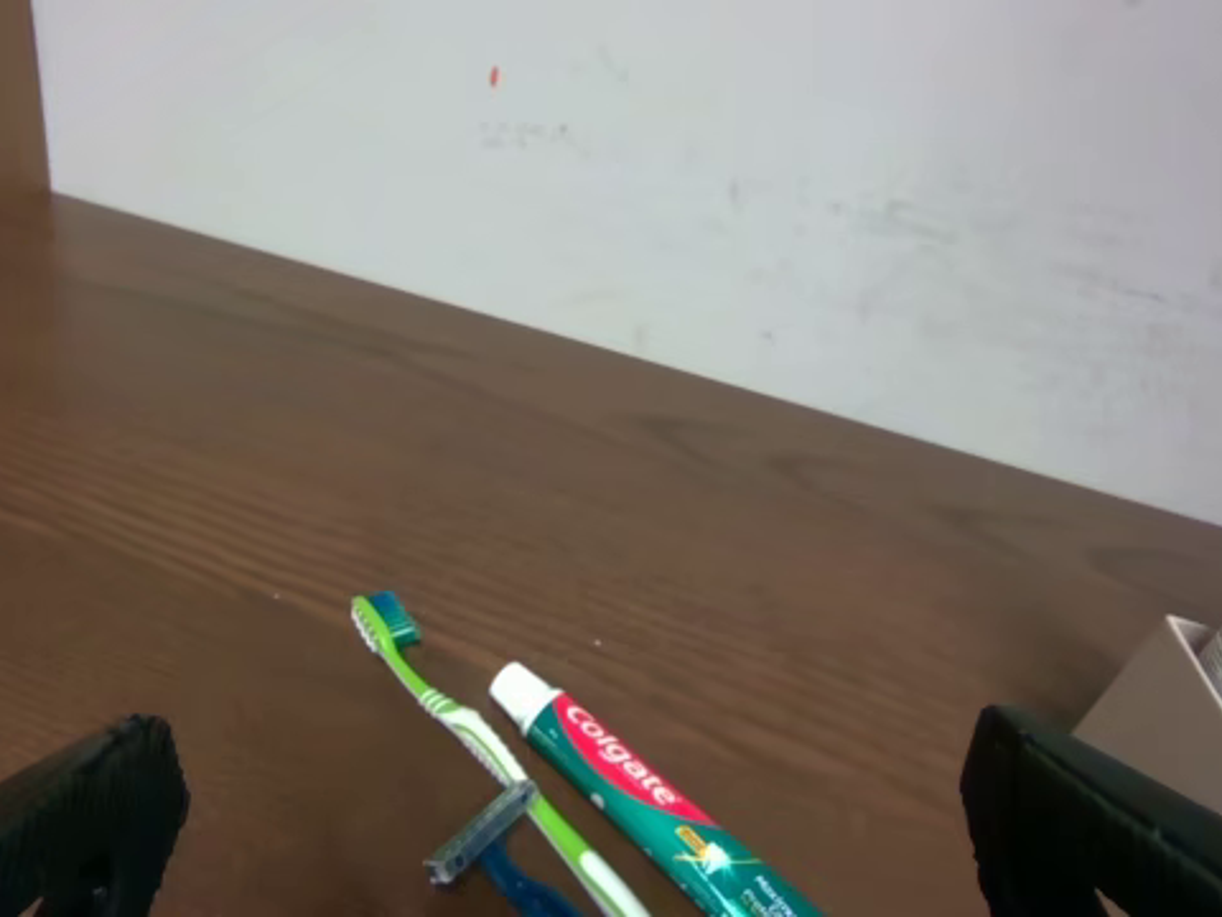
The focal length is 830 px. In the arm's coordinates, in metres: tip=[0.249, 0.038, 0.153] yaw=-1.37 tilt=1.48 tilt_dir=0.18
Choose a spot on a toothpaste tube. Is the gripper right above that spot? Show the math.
Toothpaste tube: pixel (681, 836)
Spot straight below the gripper: below the picture
Gap right in the picture ≈ 0.076 m
Gap up in the picture ≈ 0.100 m
Picture right, in the arm's axes = (cos(yaw), sin(yaw)) = (cos(-1.37), sin(-1.37)) = (0.199, -0.980)
Picture up, in the arm's axes = (-sin(yaw), cos(yaw)) = (0.980, 0.199)
Move = gap right · picture right + gap up · picture up = 0.076 · (0.199, -0.980) + 0.100 · (0.980, 0.199) = (0.113, -0.055) m
Target = tip + move = (0.249, 0.038) + (0.113, -0.055) = (0.362, -0.017) m
Length of the move = √(0.113² + (-0.055)²) = 0.126 m
Lined up (within 0.02 m)? 0.126 ≥ 0.02, so no
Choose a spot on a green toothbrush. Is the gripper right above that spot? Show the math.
Green toothbrush: pixel (380, 615)
Spot straight below the gripper: below the picture
Gap right in the picture ≈ -0.035 m
Gap up in the picture ≈ 0.186 m
Picture right, in the arm's axes = (cos(yaw), sin(yaw)) = (cos(-1.37), sin(-1.37)) = (0.199, -0.980)
Picture up, in the arm's axes = (-sin(yaw), cos(yaw)) = (0.980, 0.199)
Move = gap right · picture right + gap up · picture up = -0.035 · (0.199, -0.980) + 0.186 · (0.980, 0.199) = (0.175, 0.071) m
Target = tip + move = (0.249, 0.038) + (0.175, 0.071) = (0.424, 0.109) m
Length of the move = √(0.175² + 0.071²) = 0.189 m
Lined up (within 0.02 m)? 0.189 ≥ 0.02, so no
